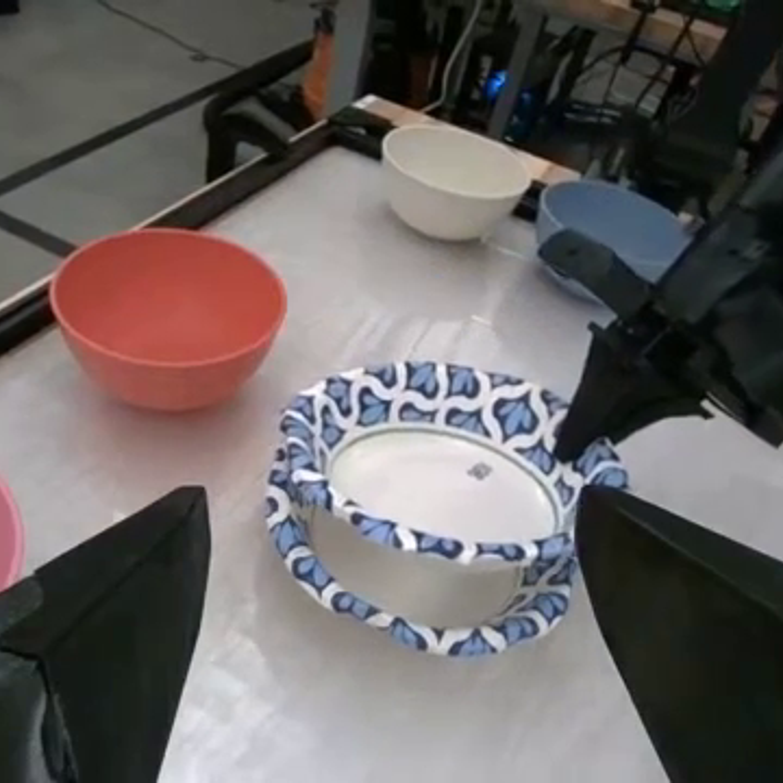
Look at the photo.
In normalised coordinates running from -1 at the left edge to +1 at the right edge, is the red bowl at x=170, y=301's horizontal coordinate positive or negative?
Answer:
negative
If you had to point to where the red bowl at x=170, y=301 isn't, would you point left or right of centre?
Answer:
right
